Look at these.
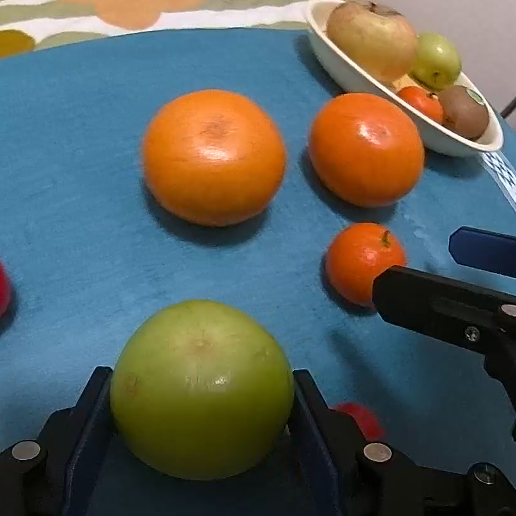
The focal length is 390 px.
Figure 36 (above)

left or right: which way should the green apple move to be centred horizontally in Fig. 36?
left

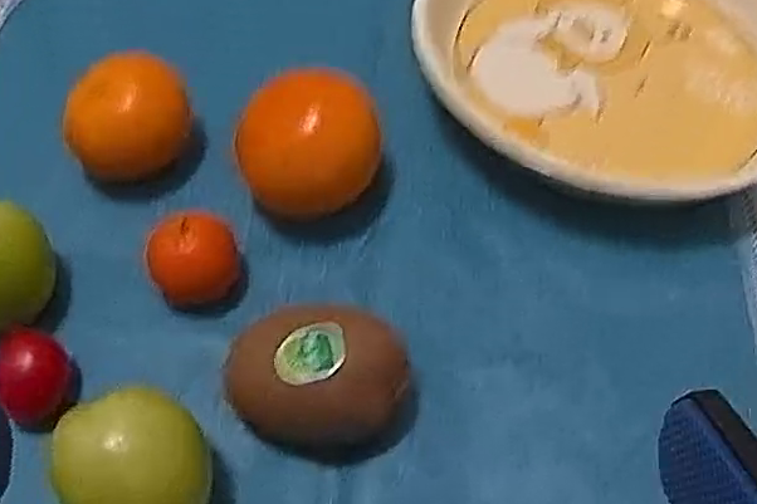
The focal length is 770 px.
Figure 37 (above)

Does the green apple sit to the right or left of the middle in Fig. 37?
left

